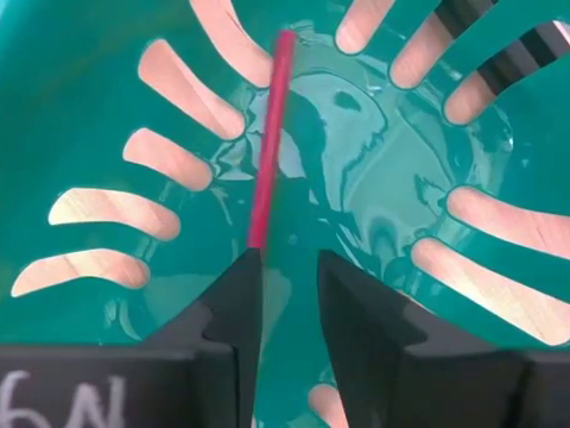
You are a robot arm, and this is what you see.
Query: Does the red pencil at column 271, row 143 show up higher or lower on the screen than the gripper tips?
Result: The red pencil at column 271, row 143 is higher in the frame.
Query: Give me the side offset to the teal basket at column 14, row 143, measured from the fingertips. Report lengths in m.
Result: 0.068 m left, roughly.
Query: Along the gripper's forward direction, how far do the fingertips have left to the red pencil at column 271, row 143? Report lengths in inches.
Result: Around 2.3 in forward.
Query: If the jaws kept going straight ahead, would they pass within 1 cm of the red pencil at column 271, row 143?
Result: No
